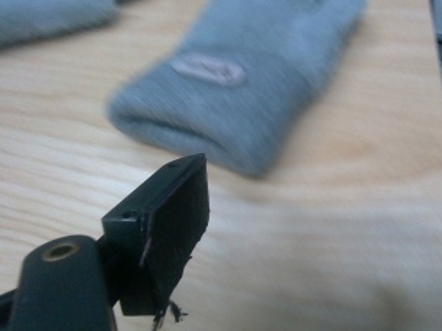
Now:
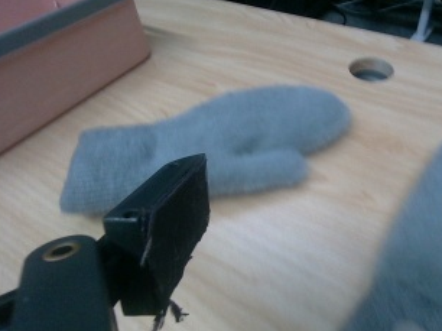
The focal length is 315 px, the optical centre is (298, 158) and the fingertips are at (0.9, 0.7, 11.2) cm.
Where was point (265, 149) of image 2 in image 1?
out of view
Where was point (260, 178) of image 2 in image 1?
[59, 16]
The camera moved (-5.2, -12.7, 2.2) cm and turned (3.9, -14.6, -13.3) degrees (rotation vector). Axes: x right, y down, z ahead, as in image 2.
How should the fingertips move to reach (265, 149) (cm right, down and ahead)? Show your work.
In image 1: out of view, so can't triangulate
Estimated depth ≈ 25.1 cm
Right of the camera = (x - centre x) × depth / focal length = (265 - 298) × 25.1 / 315 = -2.6 cm
Down from the camera = (y - centre y) × depth / focal length = (149 - 158) × 25.1 / 315 = -0.7 cm
From the fingertips = (right, down, depth) - fingertips = (-2.6, -0.7, 25.1) - (0.9, 0.7, 11.2) = (-3.5, -1.4, 13.9) cm
Would closing now pinch that exact spot? no
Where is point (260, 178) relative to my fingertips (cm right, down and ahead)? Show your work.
In image 1: (59, 16)
Lens distortion: small
Corrected for the turn = (59, 16) rotated by (-3.9, 14.6, 13.3) degrees = (200, 22)
Parallax in y = 22 - 178 = -156 px
Pixels from centre = 22 - 158 = -136 px
Depth = (focal length × move down - pixels from centre × move ahead) / parallax = (315 × (-12.7) - (-136) × 2.2) / (-156) = (-4000.5 - (-299.2)) / (-156) = -3701.3 / (-156) = 23.7 cm
Right of the camera = (x - centre x) × depth / focal length = (260 - 298) × 23.7 / 315 = -2.9 cm
Down from the camera = (y - centre y) × depth / focal length = (178 - 158) × 23.7 / 315 = 1.5 cm
From the fingertips = (right, down, depth) - fingertips = (-2.9, 1.5, 23.7) - (0.9, 0.7, 11.2) = (-3.8, 0.8, 12.5) cm
Would closing now pinch that exact spot? no
